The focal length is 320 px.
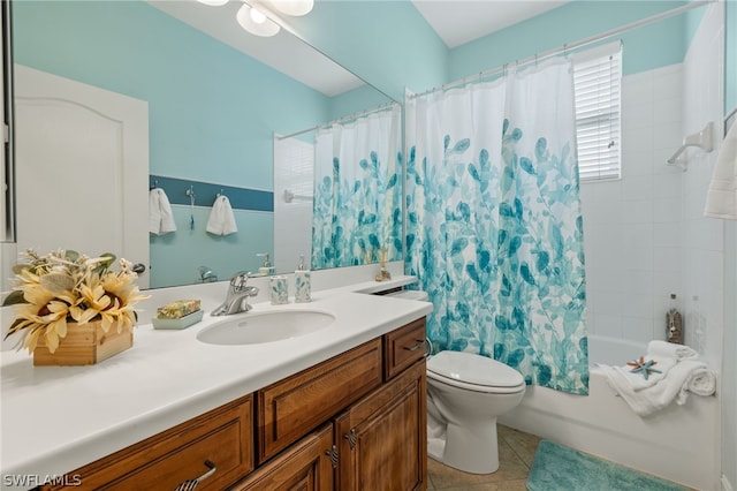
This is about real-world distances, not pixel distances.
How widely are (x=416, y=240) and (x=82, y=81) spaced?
5.54 ft

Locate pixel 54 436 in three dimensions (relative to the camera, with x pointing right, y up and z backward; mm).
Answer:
(-389, -236, -393)

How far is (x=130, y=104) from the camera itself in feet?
3.05

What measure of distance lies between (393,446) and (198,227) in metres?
0.97

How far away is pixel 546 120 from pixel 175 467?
1.95 m

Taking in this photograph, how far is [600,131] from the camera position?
7.55 feet

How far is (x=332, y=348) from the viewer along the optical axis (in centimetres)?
76

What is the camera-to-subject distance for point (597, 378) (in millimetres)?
1581

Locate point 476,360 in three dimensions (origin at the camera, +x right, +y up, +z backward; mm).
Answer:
(563, -599, -1659)

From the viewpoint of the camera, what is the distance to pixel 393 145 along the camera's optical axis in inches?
80.2

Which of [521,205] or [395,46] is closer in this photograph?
[521,205]

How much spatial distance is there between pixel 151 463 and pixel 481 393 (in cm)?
127

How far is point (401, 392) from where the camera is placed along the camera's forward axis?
1064mm

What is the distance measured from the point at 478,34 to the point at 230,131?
2321 millimetres

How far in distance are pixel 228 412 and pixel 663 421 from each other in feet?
6.18

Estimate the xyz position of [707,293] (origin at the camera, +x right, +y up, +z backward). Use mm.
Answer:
(1652, -233, -1545)

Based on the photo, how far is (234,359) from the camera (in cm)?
65

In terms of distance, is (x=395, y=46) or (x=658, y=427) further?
(x=395, y=46)

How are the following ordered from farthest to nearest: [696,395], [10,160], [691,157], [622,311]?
[622,311] > [691,157] > [696,395] > [10,160]

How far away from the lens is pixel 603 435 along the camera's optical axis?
5.17 ft

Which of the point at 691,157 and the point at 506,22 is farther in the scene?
the point at 506,22

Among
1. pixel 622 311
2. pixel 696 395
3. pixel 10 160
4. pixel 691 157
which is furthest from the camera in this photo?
pixel 622 311

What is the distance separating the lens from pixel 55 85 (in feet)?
2.66
